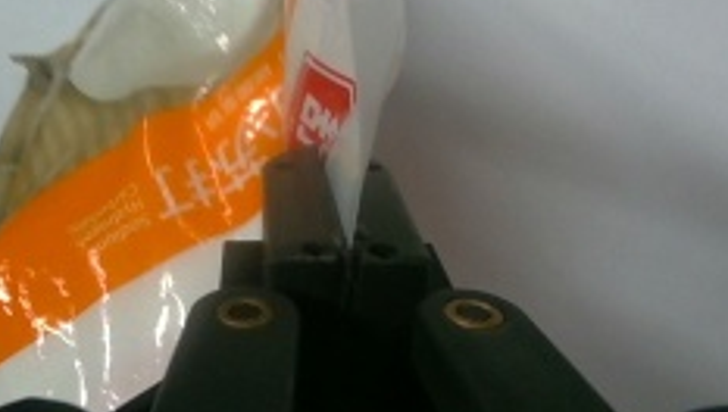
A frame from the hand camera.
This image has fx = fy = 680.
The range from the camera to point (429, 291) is 8.8 cm.
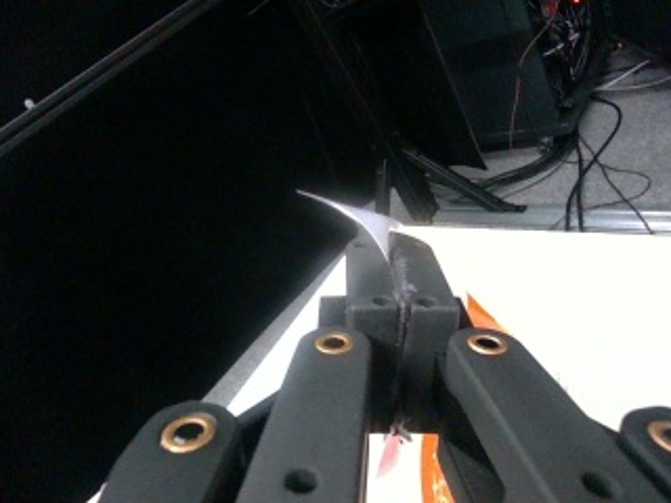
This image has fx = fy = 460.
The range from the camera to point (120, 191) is 99.9 cm.
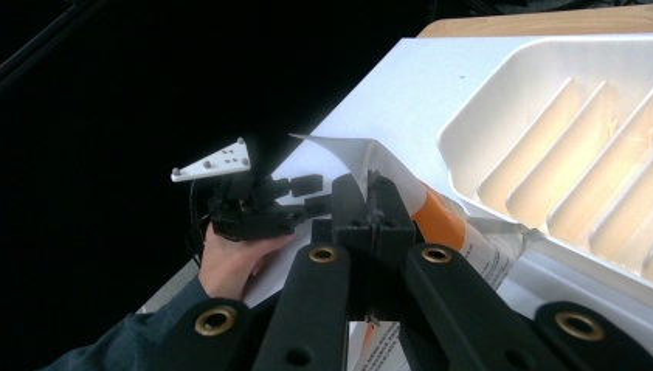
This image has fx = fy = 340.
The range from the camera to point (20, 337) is 109.9 cm.
